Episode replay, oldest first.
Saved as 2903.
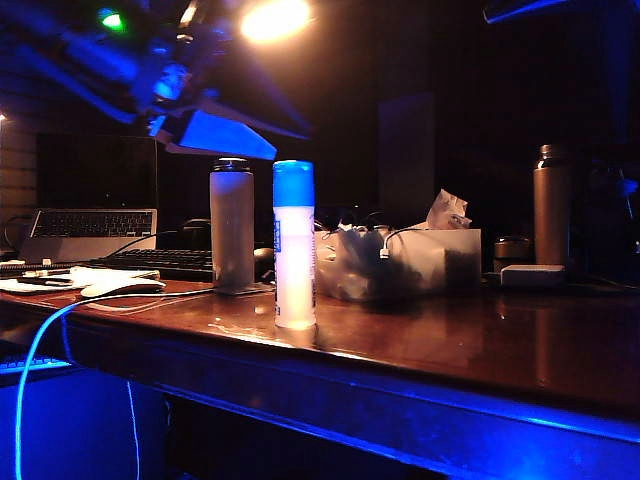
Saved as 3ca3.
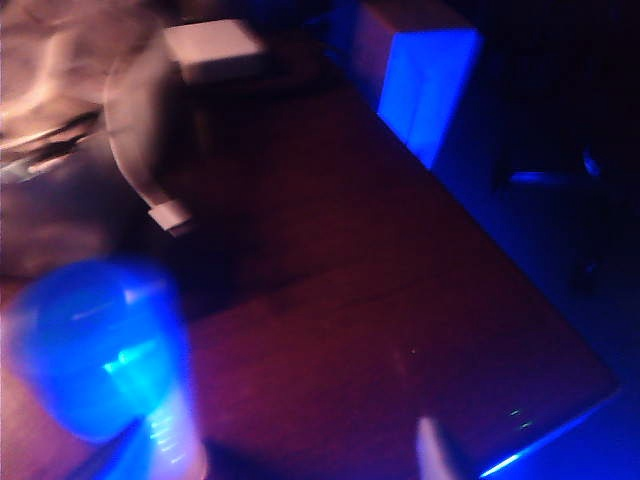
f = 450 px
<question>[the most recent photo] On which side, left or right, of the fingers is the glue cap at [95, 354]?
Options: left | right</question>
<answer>left</answer>
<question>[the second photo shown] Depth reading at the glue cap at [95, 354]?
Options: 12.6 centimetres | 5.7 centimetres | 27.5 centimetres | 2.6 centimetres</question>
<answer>12.6 centimetres</answer>
